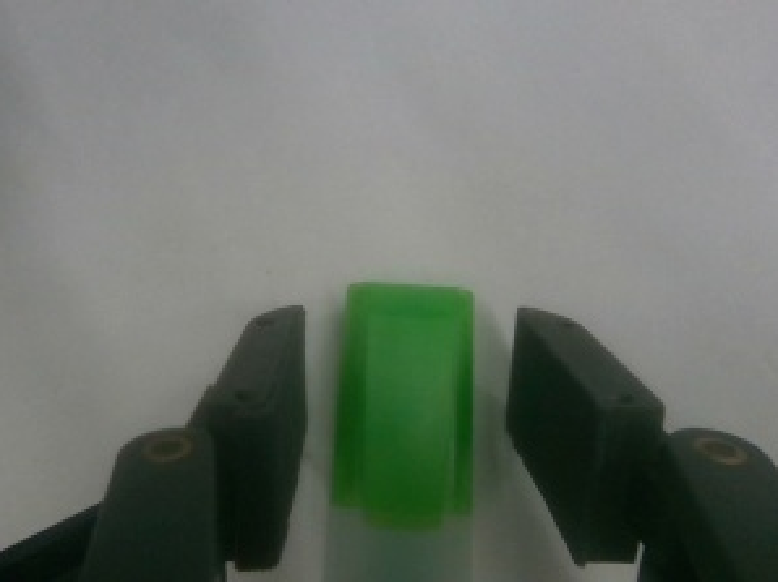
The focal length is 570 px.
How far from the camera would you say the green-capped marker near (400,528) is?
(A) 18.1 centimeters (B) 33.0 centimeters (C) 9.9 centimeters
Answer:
(C)
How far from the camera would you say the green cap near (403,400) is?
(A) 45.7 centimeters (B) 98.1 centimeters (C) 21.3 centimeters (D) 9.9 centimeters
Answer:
(D)
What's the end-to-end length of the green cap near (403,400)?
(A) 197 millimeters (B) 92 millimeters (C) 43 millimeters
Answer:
(C)
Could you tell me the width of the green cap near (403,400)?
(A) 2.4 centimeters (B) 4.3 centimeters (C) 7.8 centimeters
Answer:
(A)
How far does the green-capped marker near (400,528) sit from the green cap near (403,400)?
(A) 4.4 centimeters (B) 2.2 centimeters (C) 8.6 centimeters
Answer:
(B)
